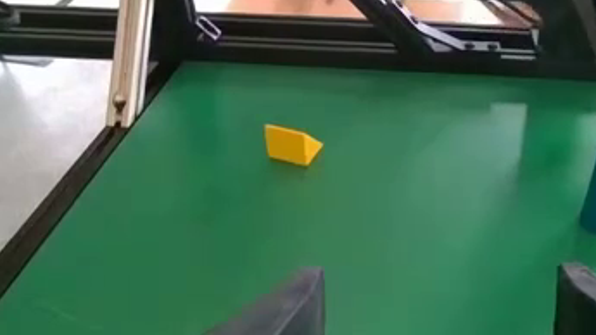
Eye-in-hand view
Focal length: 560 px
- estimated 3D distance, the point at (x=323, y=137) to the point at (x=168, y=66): 18 centimeters
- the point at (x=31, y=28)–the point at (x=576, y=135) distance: 51 centimeters
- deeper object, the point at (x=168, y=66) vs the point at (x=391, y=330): the point at (x=168, y=66)
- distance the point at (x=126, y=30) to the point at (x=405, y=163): 25 centimeters
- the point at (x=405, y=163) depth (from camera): 40 centimeters
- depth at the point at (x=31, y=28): 59 centimeters
